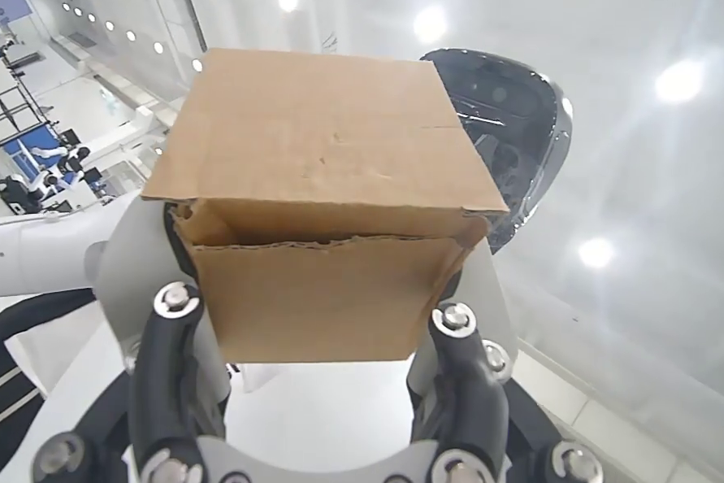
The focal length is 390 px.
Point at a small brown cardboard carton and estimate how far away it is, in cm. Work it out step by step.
Pixel: (331, 190)
Edges: (176, 206), (505, 206)
Size in the image = 505 − 176 = 329 px
Real size ≈ 7.7 cm
Distance = focal length × real size / size in the image = 390 × 7.7 / 329 = 9.1 cm
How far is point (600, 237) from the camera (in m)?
6.36
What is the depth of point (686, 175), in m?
5.22
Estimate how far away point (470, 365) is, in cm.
7.9
